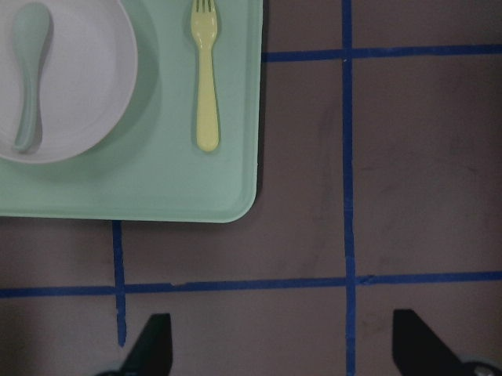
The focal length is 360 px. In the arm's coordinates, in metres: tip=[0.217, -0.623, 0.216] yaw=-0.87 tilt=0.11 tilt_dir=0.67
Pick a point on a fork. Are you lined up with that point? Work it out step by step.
Fork: at (205, 19)
Spot straight below the gripper: (265, 245)
Error right in the image ~ -0.056 m
Error up in the image ~ 0.230 m
Image right, in the arm's axes = (cos(yaw), sin(yaw)) = (cos(-0.87), sin(-0.87)) = (0.645, -0.764)
Image up, in the arm's axes = (-sin(yaw), cos(yaw)) = (0.764, 0.645)
Move = error right * image right + error up * image up = -0.056 * (0.645, -0.764) + 0.230 * (0.764, 0.645) = (0.140, 0.191) m
New position = tip + move = (0.217, -0.623) + (0.140, 0.191) = (0.357, -0.432) m
Distance to move = sqrt(0.140**2 + 0.191**2) = 0.237 m
Lined up (within 0.02 m)? 0.237 >= 0.02, so no
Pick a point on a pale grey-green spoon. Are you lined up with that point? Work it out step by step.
Pale grey-green spoon: at (32, 19)
Spot straight below the gripper: (265, 245)
Error right in the image ~ -0.223 m
Error up in the image ~ 0.232 m
Image right, in the arm's axes = (cos(yaw), sin(yaw)) = (cos(-0.87), sin(-0.87)) = (0.645, -0.764)
Image up, in the arm's axes = (-sin(yaw), cos(yaw)) = (0.764, 0.645)
Move = error right * image right + error up * image up = -0.223 * (0.645, -0.764) + 0.232 * (0.764, 0.645) = (0.033, 0.320) m
New position = tip + move = (0.217, -0.623) + (0.033, 0.320) = (0.250, -0.303) m
Distance to move = sqrt(0.033**2 + 0.320**2) = 0.322 m
Lined up (within 0.02 m)? 0.322 >= 0.02, so no
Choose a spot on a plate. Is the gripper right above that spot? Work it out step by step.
Plate: at (88, 78)
Spot straight below the gripper: (265, 245)
Error right in the image ~ -0.178 m
Error up in the image ~ 0.177 m
Image right, in the arm's axes = (cos(yaw), sin(yaw)) = (cos(-0.87), sin(-0.87)) = (0.645, -0.764)
Image up, in the arm's axes = (-sin(yaw), cos(yaw)) = (0.764, 0.645)
Move = error right * image right + error up * image up = -0.178 * (0.645, -0.764) + 0.177 * (0.764, 0.645) = (0.020, 0.250) m
New position = tip + move = (0.217, -0.623) + (0.020, 0.250) = (0.237, -0.373) m
Distance to move = sqrt(0.020**2 + 0.250**2) = 0.251 m
Lined up (within 0.02 m)? 0.251 >= 0.02, so no
